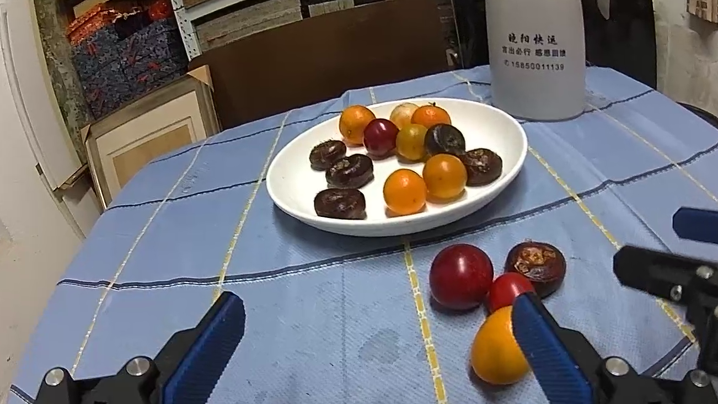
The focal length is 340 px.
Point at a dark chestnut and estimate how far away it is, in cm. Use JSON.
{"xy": [353, 171], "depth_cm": 31.7}
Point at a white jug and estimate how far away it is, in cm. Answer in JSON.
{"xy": [534, 2], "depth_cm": 31.7}
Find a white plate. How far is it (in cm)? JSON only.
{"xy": [291, 181], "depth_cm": 34.1}
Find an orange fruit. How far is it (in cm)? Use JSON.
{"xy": [497, 356], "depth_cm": 14.0}
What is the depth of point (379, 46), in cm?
106.6
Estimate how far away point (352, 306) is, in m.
0.219
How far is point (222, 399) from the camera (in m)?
0.171
